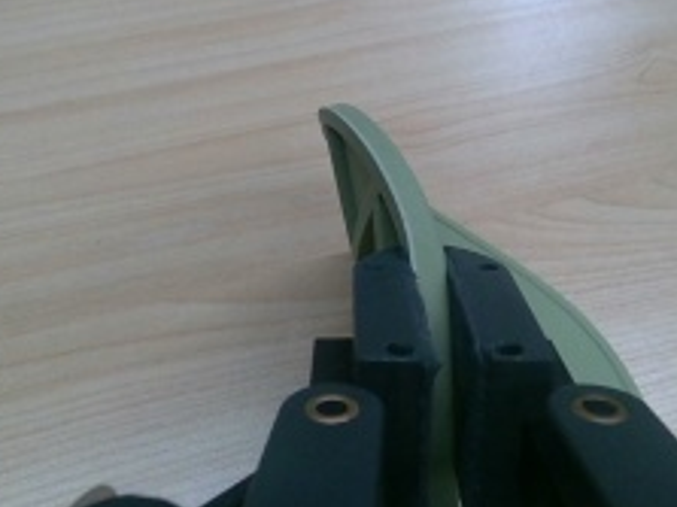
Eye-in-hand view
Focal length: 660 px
Which is nearer to the camera, would you say: the point at column 47, row 13 or the point at column 359, row 456?
the point at column 359, row 456

What distance separates the point at column 119, row 98 from the camera?
27.1 centimetres

Quick sanity check: the point at column 47, row 453 more than 10 centimetres out from the camera? Write 1 for yes and 0 for no.
1

